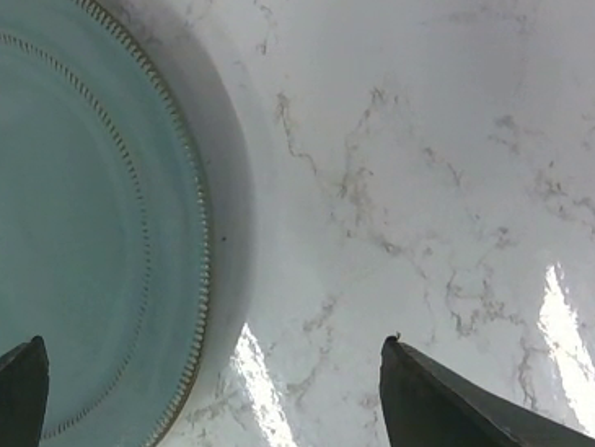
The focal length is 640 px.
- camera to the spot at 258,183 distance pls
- 223 mm
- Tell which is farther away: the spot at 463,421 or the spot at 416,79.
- The spot at 416,79
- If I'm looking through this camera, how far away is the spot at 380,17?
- 208 mm
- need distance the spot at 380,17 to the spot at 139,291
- 124 mm
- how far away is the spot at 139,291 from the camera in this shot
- 230 mm
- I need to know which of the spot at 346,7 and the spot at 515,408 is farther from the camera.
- The spot at 346,7
